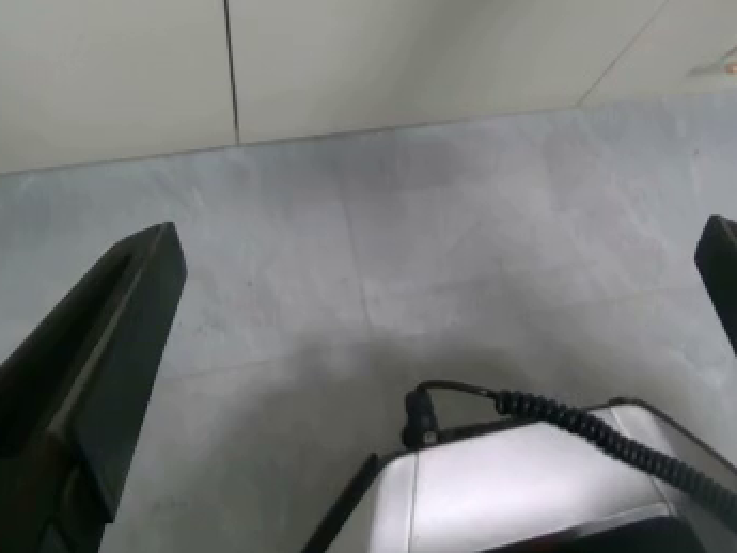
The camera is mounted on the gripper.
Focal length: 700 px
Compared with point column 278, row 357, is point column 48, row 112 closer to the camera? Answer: yep
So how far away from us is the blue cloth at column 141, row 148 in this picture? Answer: not in this picture
